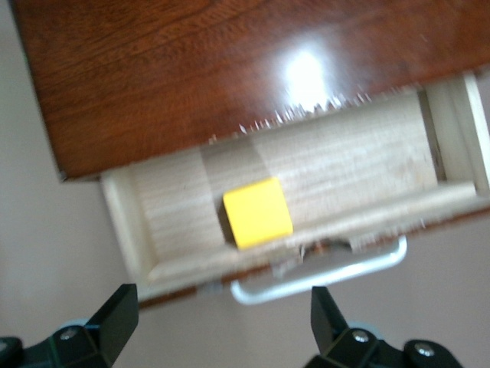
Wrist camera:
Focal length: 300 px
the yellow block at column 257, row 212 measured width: 5 cm
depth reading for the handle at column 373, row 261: 27 cm
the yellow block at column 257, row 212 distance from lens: 25 cm
